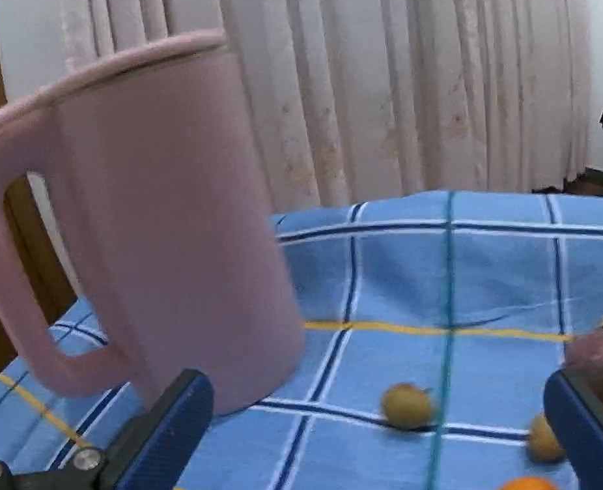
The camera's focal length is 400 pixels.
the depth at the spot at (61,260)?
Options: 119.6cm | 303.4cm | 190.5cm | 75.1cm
75.1cm
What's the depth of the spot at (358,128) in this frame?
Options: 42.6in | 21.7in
42.6in
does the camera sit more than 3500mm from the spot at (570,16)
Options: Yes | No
No
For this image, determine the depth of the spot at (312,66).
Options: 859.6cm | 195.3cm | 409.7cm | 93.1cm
93.1cm
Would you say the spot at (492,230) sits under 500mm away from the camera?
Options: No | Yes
Yes
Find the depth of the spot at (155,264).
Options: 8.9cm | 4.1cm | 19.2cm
19.2cm
